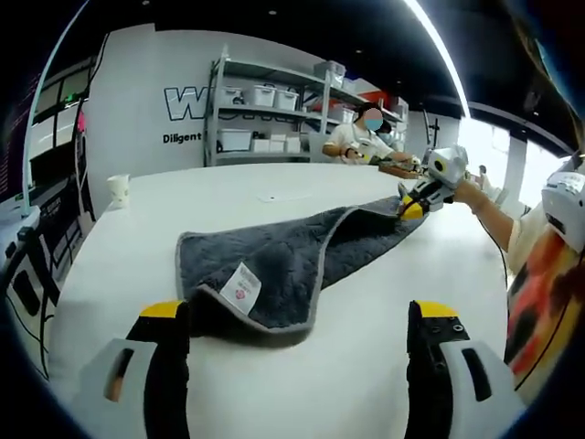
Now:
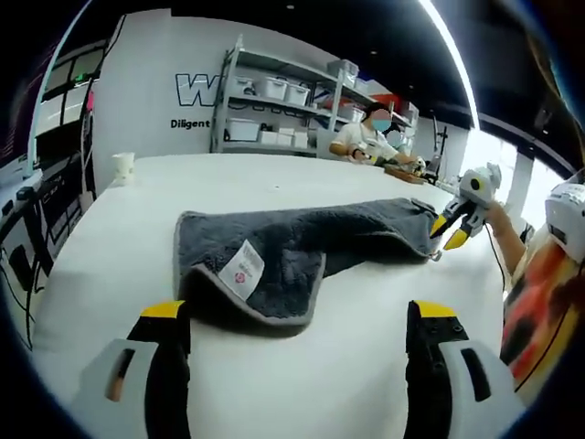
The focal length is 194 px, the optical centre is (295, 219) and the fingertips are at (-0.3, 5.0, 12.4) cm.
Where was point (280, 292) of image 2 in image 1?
[281, 303]
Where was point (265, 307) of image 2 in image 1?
[267, 319]
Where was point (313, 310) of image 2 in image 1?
[314, 317]
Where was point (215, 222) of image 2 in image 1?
[213, 242]
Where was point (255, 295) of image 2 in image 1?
[256, 309]
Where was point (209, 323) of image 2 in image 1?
[215, 339]
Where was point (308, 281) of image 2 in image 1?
[307, 290]
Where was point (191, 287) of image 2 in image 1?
[195, 307]
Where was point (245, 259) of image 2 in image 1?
[243, 278]
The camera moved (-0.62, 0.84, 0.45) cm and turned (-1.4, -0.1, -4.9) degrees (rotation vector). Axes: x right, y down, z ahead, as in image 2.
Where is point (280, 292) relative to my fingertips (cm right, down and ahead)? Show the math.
Same point in image 1: (281, 303)
Lens distortion: small
Without the rotation = (281, 303) rotated by (1.4, 0.1, 4.9) degrees = (275, 296)
Shift in x = 275 - 280 = -5 px, too small to triangulate
Depth ~ 17.2 cm
Right of the camera ~ -1.4 cm
Down from the camera ~ 6.8 cm
From the fingertips = (right, down, depth) - fingertips = (-1.4, 6.8, 17.2) - (-0.3, 5.0, 12.4) = (-1.1, 1.8, 4.8) cm
Between the fingers? no
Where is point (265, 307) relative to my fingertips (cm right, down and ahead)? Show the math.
Same point in image 1: (267, 319)
Lens distortion: small
Without the rotation = (267, 319) rotated by (1.4, 0.1, 4.9) degrees = (260, 310)
Shift in x = 260 - 265 = -5 px, too small to triangulate
Depth ~ 15.4 cm
Right of the camera ~ -2.6 cm
Down from the camera ~ 7.7 cm
From the fingertips = (right, down, depth) - fingertips = (-2.6, 7.7, 15.4) - (-0.3, 5.0, 12.4) = (-2.3, 2.7, 3.0) cm
Between the fingers? no
